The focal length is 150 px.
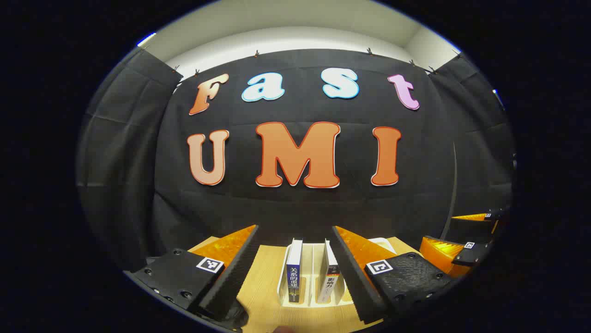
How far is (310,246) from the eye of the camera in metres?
0.447

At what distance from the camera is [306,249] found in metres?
0.449

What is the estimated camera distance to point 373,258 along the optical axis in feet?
0.250

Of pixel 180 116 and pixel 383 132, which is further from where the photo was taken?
pixel 180 116

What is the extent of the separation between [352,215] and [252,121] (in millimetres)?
696

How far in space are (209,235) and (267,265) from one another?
0.465m

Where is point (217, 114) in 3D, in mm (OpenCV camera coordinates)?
(-413, -340, 668)

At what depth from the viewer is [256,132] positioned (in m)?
0.648

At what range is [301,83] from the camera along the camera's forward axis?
61.3 centimetres

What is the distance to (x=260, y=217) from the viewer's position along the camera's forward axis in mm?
687

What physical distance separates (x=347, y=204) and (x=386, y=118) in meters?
0.504

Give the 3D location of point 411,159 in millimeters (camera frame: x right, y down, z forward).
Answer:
(576, -58, 559)

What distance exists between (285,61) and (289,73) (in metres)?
0.121

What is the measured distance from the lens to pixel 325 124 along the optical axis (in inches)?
23.86

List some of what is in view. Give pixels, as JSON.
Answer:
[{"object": "pale wooden bench", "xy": [263, 282]}, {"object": "white wall", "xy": [295, 39]}]

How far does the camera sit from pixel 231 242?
103 millimetres
